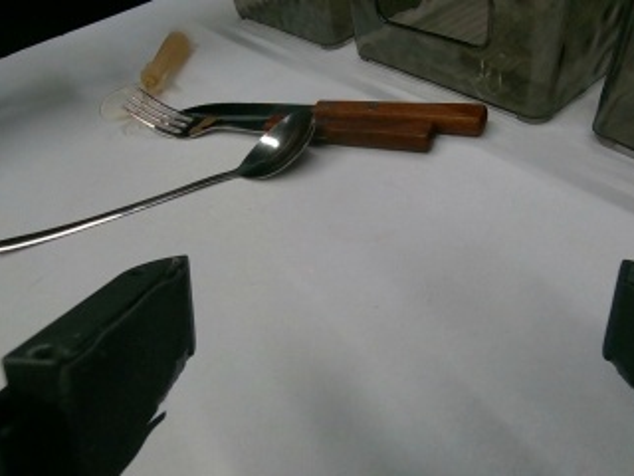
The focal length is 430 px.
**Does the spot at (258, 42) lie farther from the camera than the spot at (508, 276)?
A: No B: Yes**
B

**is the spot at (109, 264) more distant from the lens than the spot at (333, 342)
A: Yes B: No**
A

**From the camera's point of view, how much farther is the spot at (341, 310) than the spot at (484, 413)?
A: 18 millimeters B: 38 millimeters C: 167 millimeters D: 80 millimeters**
B

